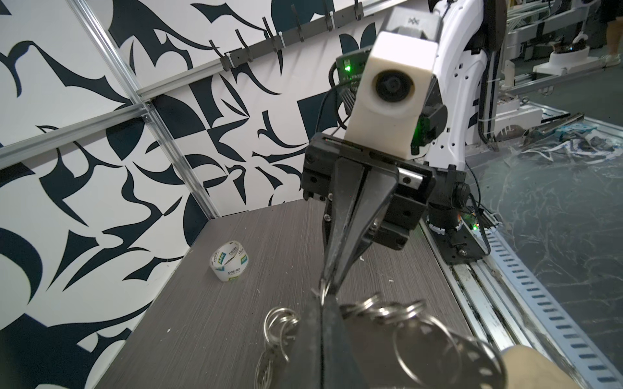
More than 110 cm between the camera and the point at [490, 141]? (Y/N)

N.

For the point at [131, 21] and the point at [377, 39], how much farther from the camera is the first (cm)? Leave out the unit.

48.5

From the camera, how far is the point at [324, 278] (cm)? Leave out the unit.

11.4

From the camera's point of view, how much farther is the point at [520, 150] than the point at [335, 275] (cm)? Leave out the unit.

50.9

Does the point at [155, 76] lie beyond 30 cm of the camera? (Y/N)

Y.

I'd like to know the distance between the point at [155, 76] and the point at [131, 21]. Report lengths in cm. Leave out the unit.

12.9

